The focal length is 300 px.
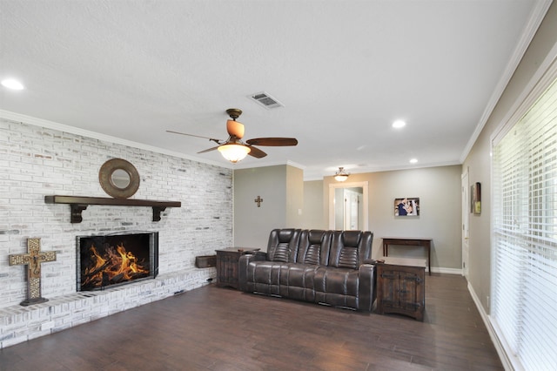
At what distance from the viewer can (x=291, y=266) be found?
15.6 feet

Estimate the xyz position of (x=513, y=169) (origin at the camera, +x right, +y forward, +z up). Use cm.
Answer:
(199, 254, 14)

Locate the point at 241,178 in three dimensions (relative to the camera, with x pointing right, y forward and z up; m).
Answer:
(-0.87, 7.02, 0.15)

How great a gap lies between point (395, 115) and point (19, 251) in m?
4.66

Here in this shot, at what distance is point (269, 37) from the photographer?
6.37ft

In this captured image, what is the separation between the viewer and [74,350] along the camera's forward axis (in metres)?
3.00

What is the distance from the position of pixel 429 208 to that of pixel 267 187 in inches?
147

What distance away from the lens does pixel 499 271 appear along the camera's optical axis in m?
2.98

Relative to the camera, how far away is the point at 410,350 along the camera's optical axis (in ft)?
9.62

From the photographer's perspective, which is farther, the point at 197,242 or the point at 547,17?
the point at 197,242

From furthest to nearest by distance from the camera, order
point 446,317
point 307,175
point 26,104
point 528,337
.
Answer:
point 307,175 > point 446,317 > point 26,104 > point 528,337

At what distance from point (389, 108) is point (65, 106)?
3507mm

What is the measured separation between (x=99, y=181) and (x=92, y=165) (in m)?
0.25

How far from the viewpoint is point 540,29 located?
1.72 m

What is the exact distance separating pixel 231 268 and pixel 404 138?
143 inches

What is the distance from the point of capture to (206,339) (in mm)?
3230

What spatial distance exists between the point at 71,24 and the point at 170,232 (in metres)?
4.10

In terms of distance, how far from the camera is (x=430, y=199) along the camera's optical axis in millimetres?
6848

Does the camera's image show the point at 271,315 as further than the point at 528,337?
Yes

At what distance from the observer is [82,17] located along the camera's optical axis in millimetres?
1750

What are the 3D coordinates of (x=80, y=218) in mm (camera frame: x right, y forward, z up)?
(-2655, 4008, -438)

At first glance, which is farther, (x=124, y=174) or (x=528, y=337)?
(x=124, y=174)

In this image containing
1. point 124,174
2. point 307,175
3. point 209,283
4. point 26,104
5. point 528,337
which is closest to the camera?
point 528,337
